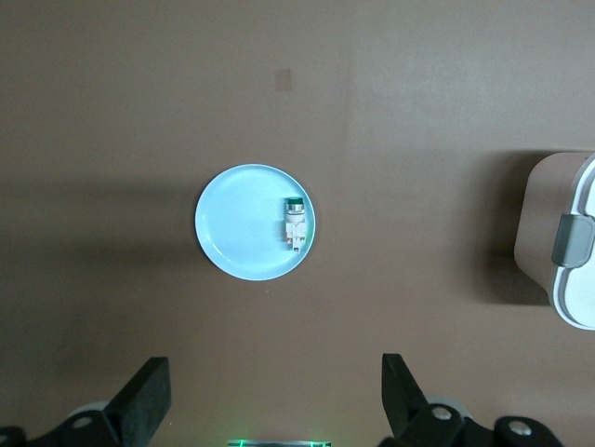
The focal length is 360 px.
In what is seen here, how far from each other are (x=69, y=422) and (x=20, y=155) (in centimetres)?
59.2

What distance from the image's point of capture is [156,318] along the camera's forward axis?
2.019ft

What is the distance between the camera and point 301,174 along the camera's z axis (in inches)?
21.88

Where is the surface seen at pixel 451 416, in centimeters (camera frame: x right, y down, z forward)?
(4.3, 5.4, 10.2)

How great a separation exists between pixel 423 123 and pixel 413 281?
0.255 metres

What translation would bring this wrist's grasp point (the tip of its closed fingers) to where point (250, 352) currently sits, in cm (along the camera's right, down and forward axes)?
(-7.8, 15.8, 47.0)

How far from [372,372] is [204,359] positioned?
0.302 meters

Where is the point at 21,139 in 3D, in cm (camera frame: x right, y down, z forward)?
(-42.0, -13.3, 53.8)

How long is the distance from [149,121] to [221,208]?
16.6 cm

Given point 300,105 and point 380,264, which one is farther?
point 380,264

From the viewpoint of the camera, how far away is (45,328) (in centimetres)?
61.8

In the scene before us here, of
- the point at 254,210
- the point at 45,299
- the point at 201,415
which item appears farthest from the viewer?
the point at 201,415

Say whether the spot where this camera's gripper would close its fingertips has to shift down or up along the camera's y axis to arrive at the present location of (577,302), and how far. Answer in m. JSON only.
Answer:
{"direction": "down", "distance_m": 0.031}

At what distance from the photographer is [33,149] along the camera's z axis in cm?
54.2

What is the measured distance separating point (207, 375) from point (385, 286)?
35.4cm

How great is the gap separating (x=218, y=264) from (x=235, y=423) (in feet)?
1.061

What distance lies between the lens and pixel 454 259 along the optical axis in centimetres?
59.3

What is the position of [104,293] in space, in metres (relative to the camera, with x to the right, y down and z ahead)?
(-0.330, 0.112, 0.603)

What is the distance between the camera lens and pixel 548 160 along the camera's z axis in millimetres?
518

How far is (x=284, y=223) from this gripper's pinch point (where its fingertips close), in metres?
0.413

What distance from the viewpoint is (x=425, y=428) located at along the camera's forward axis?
0.321ft

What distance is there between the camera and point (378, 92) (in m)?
0.527

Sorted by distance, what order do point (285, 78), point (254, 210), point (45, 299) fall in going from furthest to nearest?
1. point (45, 299)
2. point (254, 210)
3. point (285, 78)

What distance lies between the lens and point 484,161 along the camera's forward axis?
1.814 feet

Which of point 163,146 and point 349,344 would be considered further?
point 349,344

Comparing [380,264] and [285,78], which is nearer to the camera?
[285,78]

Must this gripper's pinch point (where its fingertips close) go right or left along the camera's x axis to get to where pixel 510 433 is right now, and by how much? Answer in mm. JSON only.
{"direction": "right", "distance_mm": 65}
